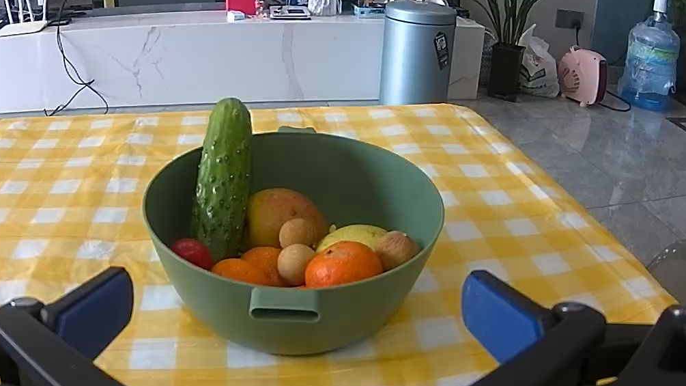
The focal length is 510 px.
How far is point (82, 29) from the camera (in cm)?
169.8
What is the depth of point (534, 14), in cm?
214.5
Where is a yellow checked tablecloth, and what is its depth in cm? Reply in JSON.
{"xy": [0, 184], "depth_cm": 48.4}
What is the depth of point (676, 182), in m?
1.345
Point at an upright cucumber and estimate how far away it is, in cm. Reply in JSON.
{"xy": [223, 190], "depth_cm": 34.1}
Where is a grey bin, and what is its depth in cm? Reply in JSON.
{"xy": [416, 50], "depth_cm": 162.1}
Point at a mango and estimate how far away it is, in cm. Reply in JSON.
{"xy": [283, 214], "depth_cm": 35.2}
